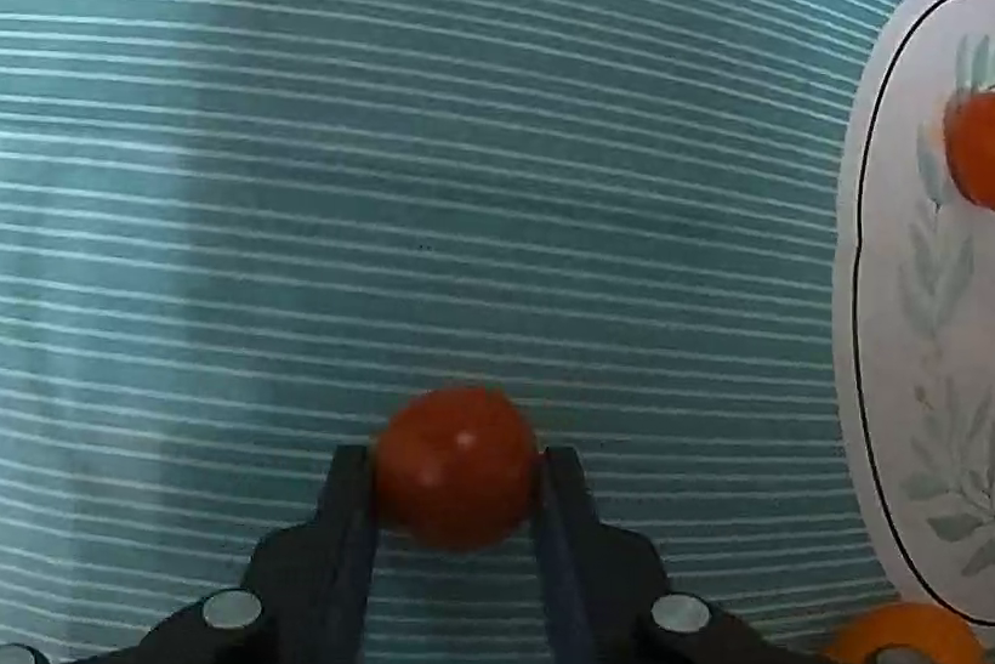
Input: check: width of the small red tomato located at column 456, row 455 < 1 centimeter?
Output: no
